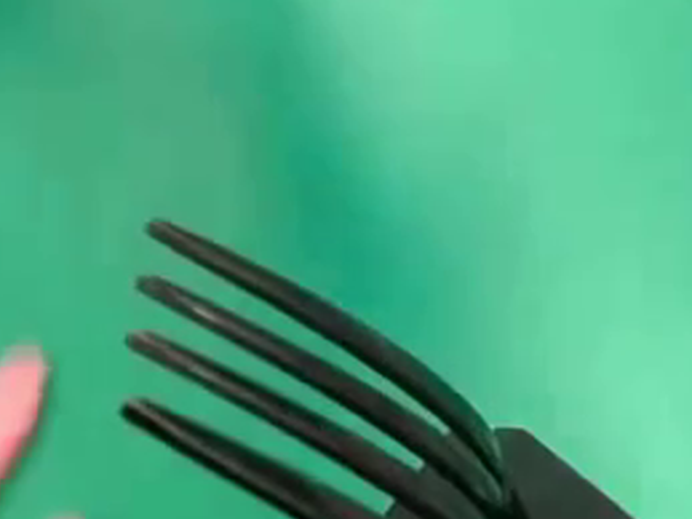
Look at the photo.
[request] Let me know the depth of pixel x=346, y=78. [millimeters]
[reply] 332 mm
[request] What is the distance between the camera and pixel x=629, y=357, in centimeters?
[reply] 26.4 cm
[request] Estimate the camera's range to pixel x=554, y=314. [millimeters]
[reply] 275 mm
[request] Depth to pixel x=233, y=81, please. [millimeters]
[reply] 344 mm
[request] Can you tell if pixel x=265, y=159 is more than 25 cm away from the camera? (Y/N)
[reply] Y
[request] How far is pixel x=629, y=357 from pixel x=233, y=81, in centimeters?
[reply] 18.2 cm
